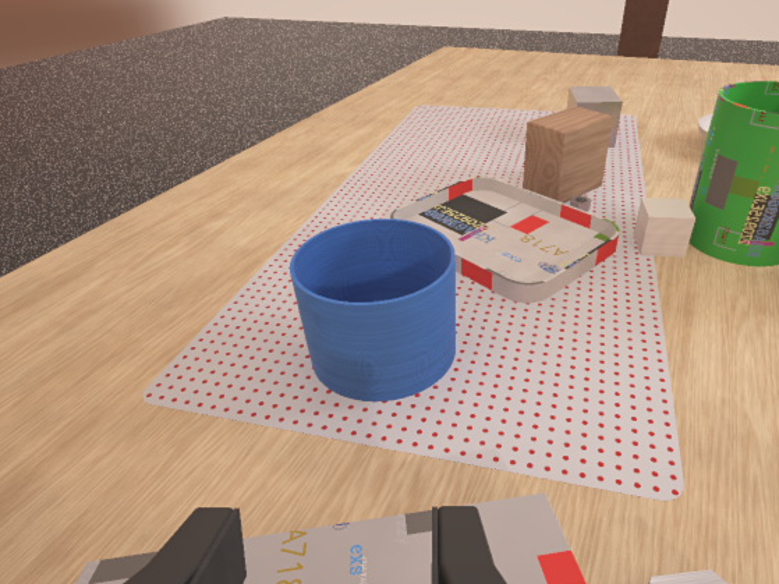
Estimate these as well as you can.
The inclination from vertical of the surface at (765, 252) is 2 degrees.
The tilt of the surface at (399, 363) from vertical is 0 degrees.
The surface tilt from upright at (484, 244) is 90 degrees.
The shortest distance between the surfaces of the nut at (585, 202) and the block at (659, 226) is 2 inches.
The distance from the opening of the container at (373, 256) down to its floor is 2 inches.
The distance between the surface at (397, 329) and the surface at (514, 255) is 7 inches.
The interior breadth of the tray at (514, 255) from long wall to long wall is 4 inches.
